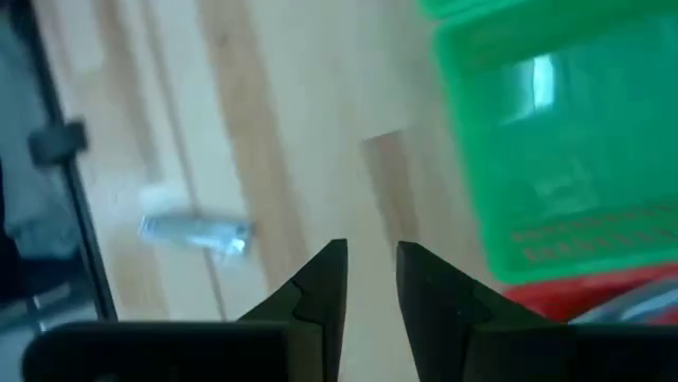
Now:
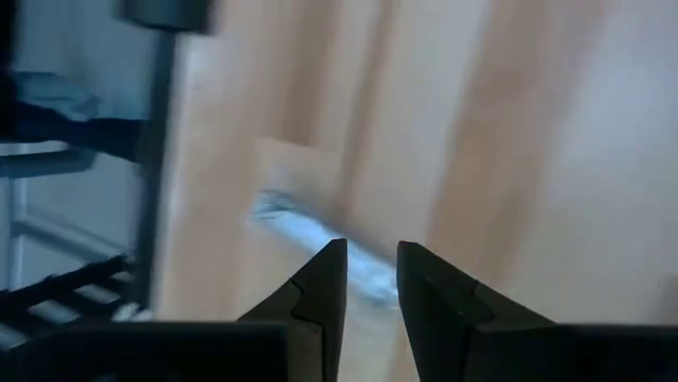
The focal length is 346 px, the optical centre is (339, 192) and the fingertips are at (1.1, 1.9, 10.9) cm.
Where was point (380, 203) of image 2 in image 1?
[212, 192]
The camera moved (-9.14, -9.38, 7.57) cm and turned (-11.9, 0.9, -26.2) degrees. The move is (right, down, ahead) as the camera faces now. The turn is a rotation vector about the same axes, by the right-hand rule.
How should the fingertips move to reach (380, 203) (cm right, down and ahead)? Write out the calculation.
In image 1: (212, 192)
Lens distortion: small
Corrected for the turn = (212, 192) rotated by (11.9, -0.9, 26.2) degrees = (231, 61)
Disparity in x = 231 - 380 = -149 px
Pixels from centre = 231 - 339 = -108 px
Depth = (focal length * move right - pixels from centre * move ahead) / disparity = (346 * (-9.14) - (-108) * 7.57) / (-149) = (-3162.44 - (-817.56)) / (-149) = -2344.88 / (-149) = 15.7 cm
Right of the camera = (x - centre x) * depth / focal length = (380 - 339) * 15.7 / 346 = 1.9 cm
Down from the camera = (y - centre y) * depth / focal length = (203 - 192) * 15.7 / 346 = 0.5 cm
From the fingertips = (right, down, depth) - fingertips = (1.9, 0.5, 15.7) - (1.1, 1.9, 10.9) = (0.8, -1.4, 4.8) cm
Between the fingers? no
